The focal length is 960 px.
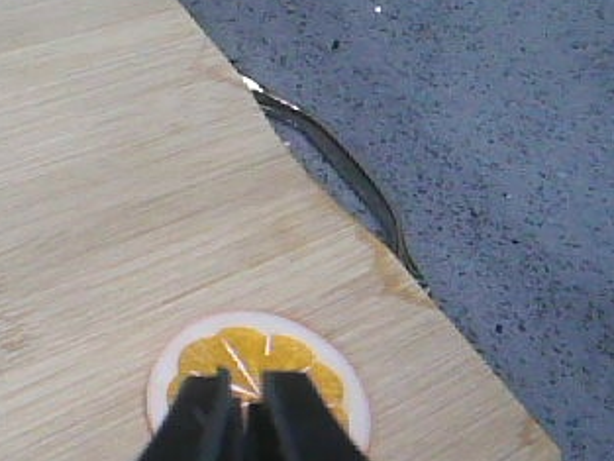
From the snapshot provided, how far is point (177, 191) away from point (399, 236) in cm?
7.5

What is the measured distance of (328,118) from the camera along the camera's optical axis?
0.354m

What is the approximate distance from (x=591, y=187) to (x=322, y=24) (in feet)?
0.402

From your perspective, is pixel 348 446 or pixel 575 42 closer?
pixel 348 446

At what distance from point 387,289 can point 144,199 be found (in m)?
0.078

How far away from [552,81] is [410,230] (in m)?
0.111

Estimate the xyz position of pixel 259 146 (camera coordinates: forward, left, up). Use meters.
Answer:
(0.315, 0.015, 0.028)

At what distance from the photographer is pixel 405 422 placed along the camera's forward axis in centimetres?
25.9

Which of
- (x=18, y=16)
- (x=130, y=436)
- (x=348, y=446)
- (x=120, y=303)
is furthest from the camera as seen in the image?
(x=18, y=16)

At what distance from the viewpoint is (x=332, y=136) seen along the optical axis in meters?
0.338

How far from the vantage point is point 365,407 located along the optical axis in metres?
0.257

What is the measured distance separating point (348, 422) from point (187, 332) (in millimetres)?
49

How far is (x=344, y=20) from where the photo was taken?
1.296 feet

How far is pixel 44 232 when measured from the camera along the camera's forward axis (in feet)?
0.901

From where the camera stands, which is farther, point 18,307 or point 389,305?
point 389,305

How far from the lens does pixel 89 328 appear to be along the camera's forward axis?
0.257 metres

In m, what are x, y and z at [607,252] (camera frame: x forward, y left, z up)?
(0.339, -0.102, -0.007)

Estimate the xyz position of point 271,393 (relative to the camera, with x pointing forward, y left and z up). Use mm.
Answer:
(116, 4, -20)

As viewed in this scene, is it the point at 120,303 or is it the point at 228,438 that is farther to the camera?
the point at 120,303

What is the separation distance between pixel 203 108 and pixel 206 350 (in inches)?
3.85

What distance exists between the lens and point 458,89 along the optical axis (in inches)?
14.97

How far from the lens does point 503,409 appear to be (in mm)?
268

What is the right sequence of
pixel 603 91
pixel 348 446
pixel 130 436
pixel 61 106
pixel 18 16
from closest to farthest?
1. pixel 348 446
2. pixel 130 436
3. pixel 61 106
4. pixel 18 16
5. pixel 603 91
